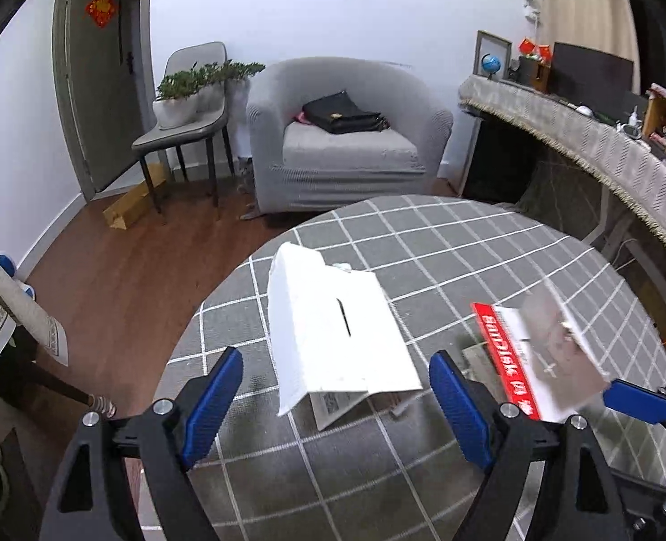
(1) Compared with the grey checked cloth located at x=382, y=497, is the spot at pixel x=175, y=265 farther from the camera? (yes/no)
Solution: Yes.
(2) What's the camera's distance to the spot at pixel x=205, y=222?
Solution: About 114.4 cm.
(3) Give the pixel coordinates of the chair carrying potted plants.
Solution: x=188, y=115
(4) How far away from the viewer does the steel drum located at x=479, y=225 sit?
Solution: I can't see the steel drum here.
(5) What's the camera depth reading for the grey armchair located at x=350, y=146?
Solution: About 86.7 cm.
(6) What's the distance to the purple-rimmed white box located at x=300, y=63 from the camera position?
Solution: I don't see a purple-rimmed white box.
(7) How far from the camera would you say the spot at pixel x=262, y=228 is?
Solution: About 110.9 cm.
